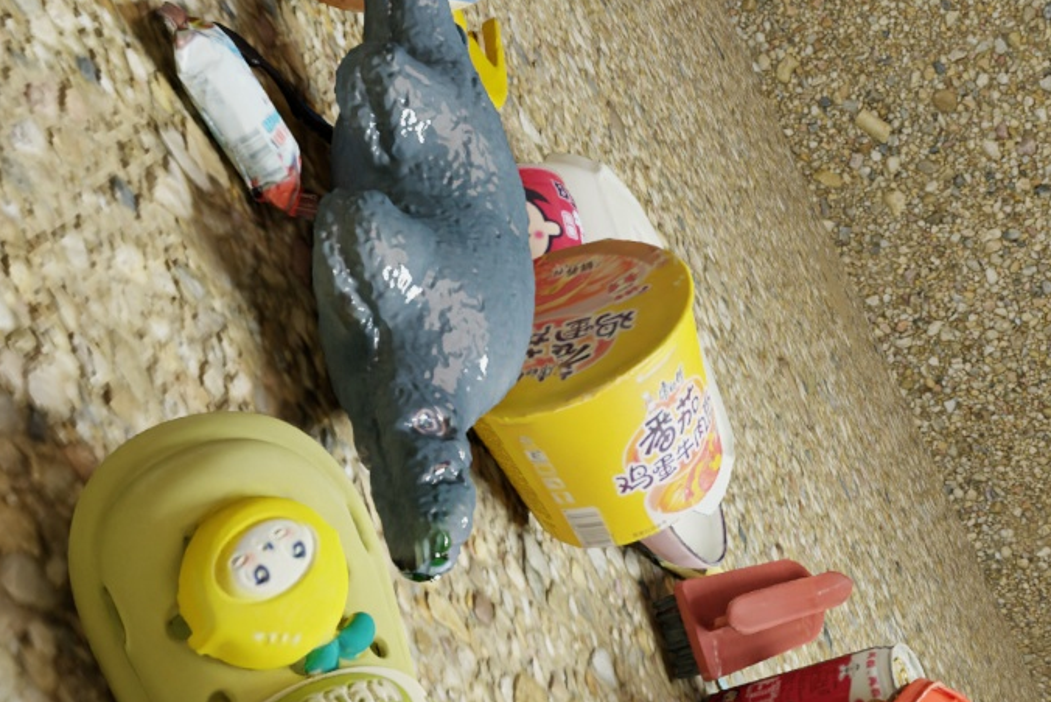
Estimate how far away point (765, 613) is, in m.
0.884
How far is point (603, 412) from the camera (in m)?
0.679
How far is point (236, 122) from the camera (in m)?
0.586
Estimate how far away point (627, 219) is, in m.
0.898
